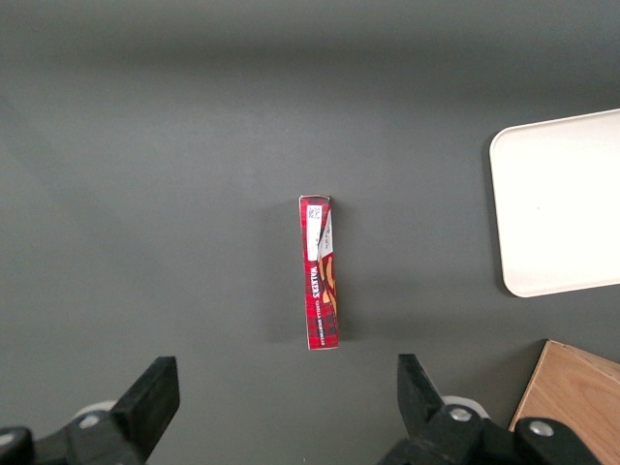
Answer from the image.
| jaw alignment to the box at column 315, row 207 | 0.018 m to the right, then 0.035 m up |
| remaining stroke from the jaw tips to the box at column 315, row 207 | 0.349 m |
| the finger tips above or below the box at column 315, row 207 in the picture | below |
